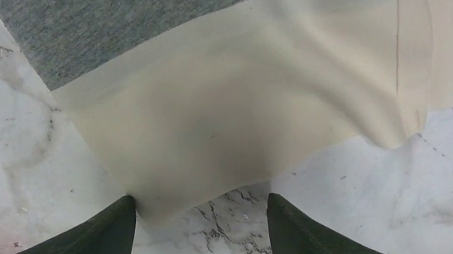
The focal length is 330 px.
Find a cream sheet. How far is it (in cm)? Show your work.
Location: (226, 99)
Edges: (246, 1), (299, 163)
Size in pixels = sqrt((299 - 246)**2 + (163 - 1)**2) = 170 px
Physical size ~ 7.2 cm
Depth = focal length * physical size / size in pixels = 330 * 7.2 / 170 = 14.0 cm
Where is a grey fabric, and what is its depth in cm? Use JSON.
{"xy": [74, 12], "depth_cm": 11.4}
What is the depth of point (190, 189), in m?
0.15
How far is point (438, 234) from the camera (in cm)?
17.1
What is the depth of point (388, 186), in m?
0.16
